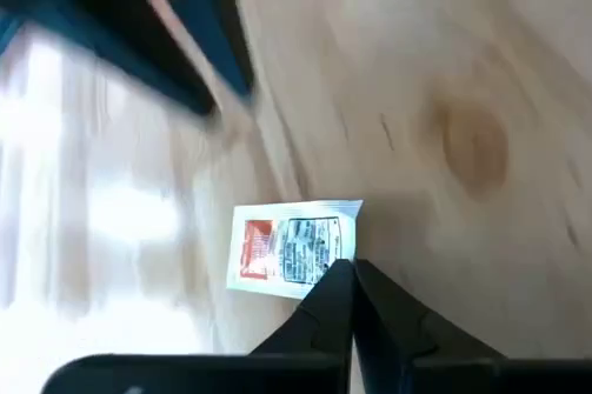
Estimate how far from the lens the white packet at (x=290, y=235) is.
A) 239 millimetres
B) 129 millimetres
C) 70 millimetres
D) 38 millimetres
B
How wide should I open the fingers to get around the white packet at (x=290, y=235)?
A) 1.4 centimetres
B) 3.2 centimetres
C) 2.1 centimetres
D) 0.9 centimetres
B
